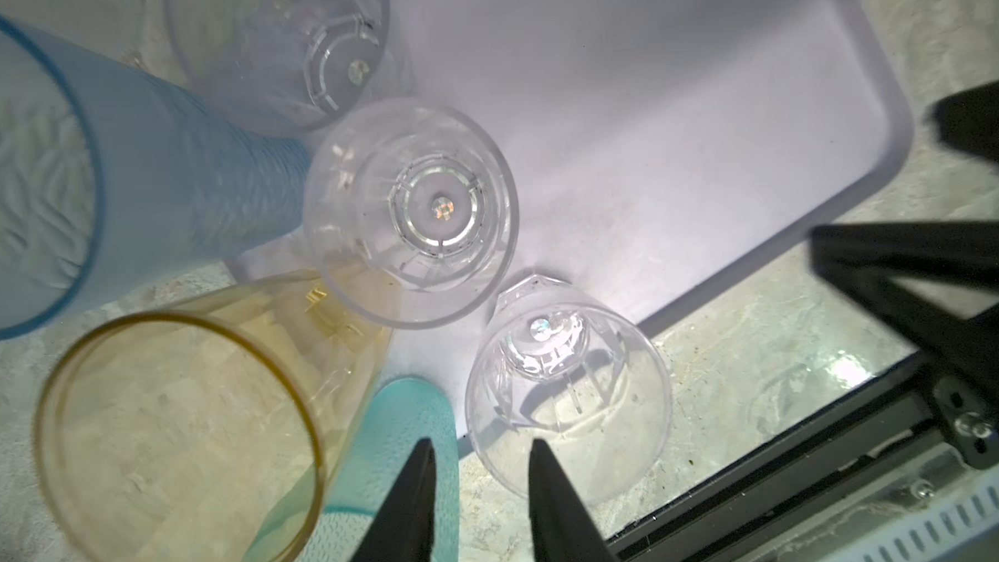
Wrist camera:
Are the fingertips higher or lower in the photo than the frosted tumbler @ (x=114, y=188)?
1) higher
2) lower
2)
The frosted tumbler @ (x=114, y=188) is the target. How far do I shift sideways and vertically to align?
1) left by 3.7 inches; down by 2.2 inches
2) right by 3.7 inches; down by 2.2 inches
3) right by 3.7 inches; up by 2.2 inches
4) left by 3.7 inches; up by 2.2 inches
4)
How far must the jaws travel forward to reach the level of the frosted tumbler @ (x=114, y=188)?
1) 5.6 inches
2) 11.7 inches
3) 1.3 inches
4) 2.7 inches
3)
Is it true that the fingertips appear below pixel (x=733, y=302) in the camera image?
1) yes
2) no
1)
